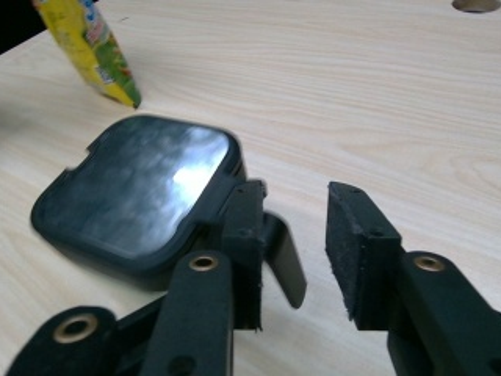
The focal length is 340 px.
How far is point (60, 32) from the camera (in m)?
0.282
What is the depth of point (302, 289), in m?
0.161
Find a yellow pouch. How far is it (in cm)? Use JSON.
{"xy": [75, 24], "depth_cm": 27.1}
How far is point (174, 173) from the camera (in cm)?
13.6
